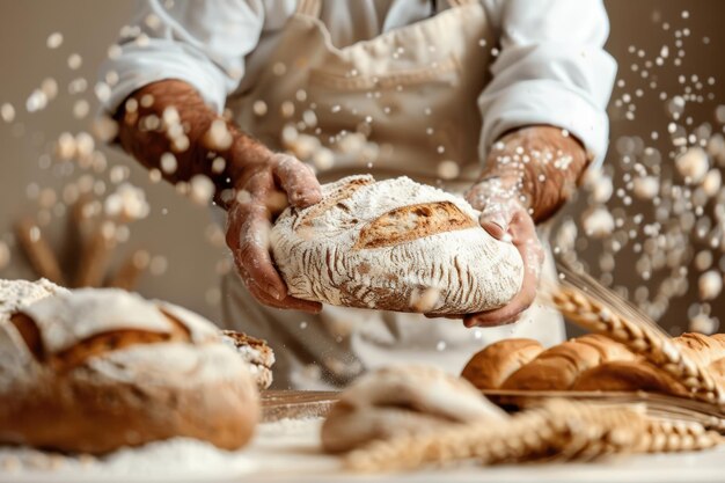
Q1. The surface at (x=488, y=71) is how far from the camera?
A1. Roughly 1916 millimetres.

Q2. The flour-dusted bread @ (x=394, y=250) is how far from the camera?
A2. Roughly 1408 millimetres.

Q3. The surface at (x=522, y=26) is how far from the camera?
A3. Roughly 1846 millimetres.

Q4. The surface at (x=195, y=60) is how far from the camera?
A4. Roughly 1853 millimetres.

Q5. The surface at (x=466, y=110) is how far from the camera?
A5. Roughly 1902 millimetres.

